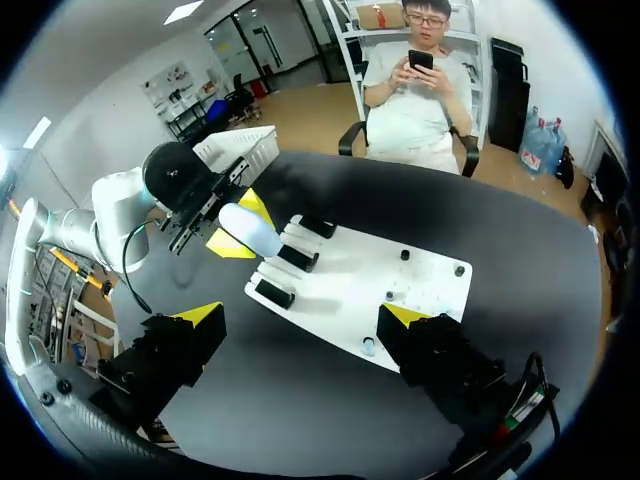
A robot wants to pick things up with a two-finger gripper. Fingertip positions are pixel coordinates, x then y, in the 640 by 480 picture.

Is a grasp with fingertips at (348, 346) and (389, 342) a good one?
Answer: Yes

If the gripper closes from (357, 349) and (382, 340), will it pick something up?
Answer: Yes

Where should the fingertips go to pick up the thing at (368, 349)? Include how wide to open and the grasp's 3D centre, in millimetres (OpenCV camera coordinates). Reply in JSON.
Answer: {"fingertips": [[353, 347], [383, 344]], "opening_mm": 35, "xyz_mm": [68, 128, 210]}

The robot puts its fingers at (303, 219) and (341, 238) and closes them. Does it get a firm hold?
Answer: Yes

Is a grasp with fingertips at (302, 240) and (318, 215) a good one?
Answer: Yes

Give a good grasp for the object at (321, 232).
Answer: [[313, 240], [325, 220]]

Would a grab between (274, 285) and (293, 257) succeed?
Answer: No

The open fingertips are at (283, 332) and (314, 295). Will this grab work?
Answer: No

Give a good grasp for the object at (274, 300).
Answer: [[269, 309], [284, 283]]

